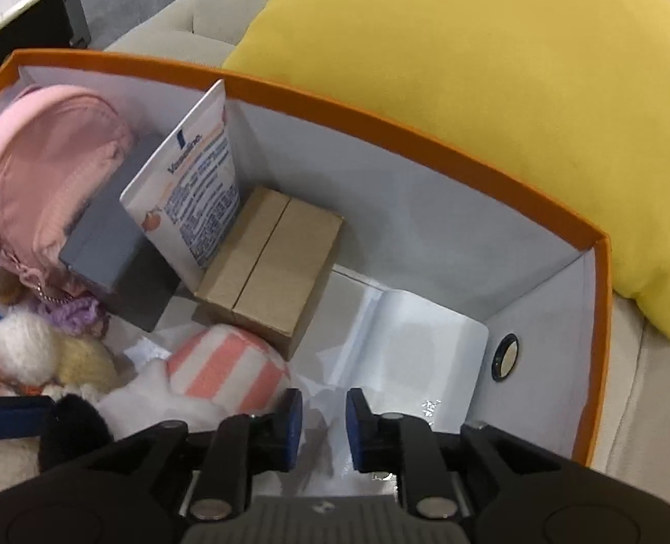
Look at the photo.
<question>Camera-to-spot at pixel (152,137) range? Reply in plain English.</question>
<answer>0.138 m, roughly.</answer>
<question>From where the camera stands, is the spot at pixel (133,456) or the spot at pixel (598,86) closer? Reply in plain English.</question>
<answer>The nearer one is the spot at pixel (133,456).</answer>
<question>Where along the depth axis is the spot at pixel (407,455), counting from the camera? Reply in plain English.</question>
<answer>The spot at pixel (407,455) sits about 0.074 m away.</answer>
<question>What's the z-distance of the spot at pixel (260,243) from the camera? Reply in plain English.</question>
<answer>The camera is 0.142 m from the spot at pixel (260,243).</answer>
<question>Estimate the camera's range to the spot at pixel (82,236). Reply in plain English.</question>
<answer>I'd say 0.117 m.</answer>
<question>what depth is the spot at pixel (87,537) at
Reply in plain English.</question>
<answer>Depth: 0.039 m.</answer>
<question>Next, the distance between the spot at pixel (82,236) and the spot at pixel (152,137). Reply in plain English.</question>
<answer>Best guess: 0.049 m.</answer>
<question>From the spot at pixel (407,455), how far is the spot at pixel (598,86)? Reply in plain English.</question>
<answer>roughly 0.224 m</answer>
